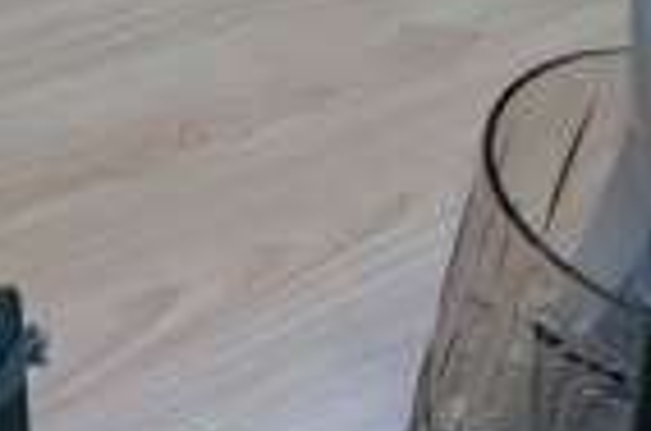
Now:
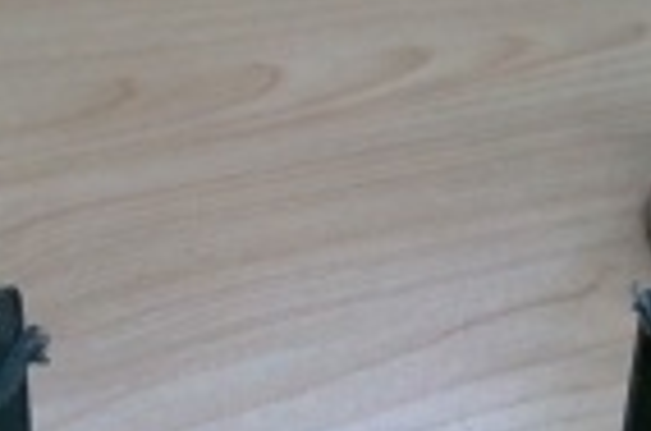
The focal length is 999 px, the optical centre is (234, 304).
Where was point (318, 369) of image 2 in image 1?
out of view
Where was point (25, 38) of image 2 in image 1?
out of view
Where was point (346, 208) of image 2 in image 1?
out of view
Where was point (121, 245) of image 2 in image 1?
out of view
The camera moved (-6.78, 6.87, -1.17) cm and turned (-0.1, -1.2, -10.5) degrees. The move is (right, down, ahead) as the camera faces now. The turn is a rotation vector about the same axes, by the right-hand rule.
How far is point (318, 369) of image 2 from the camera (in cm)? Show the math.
Same point in image 1: out of view, so can't triangulate
Depth by eye ~ 21.7 cm
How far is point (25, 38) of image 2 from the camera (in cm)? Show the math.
Same point in image 1: out of view, so can't triangulate
Depth by eye ~ 27.3 cm
